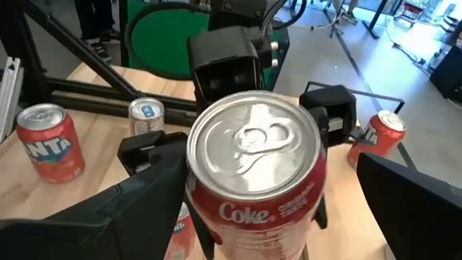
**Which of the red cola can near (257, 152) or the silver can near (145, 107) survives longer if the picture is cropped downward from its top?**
The red cola can

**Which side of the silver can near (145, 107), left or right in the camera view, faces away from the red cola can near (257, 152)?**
Left

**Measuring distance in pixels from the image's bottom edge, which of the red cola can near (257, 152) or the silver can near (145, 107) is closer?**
The red cola can

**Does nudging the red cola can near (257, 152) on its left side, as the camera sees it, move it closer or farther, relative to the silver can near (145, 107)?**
Farther

